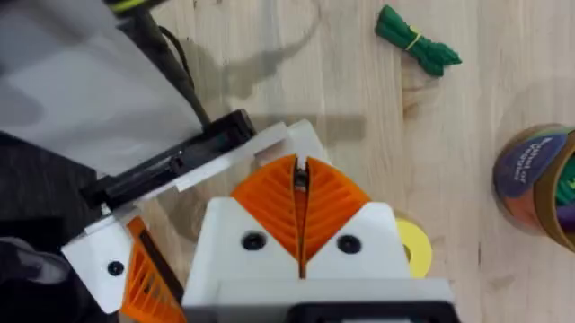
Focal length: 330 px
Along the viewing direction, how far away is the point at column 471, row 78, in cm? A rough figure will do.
39 cm
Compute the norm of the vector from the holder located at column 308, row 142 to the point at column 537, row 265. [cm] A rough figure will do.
40 cm
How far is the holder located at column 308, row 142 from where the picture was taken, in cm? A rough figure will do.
20 cm
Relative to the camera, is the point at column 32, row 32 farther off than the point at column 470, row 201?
No
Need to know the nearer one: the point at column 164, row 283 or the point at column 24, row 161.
The point at column 164, row 283
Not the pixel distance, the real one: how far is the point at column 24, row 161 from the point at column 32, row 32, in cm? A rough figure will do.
144 cm
